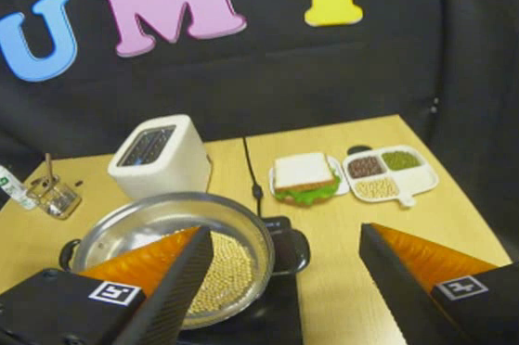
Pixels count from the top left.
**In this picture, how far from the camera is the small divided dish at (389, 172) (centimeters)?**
45.0 centimeters

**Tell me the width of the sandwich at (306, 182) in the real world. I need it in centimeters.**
10.3 centimeters

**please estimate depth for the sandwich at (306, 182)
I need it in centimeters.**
43.2 centimeters

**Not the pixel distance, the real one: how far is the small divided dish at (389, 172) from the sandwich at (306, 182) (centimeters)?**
14.5 centimeters

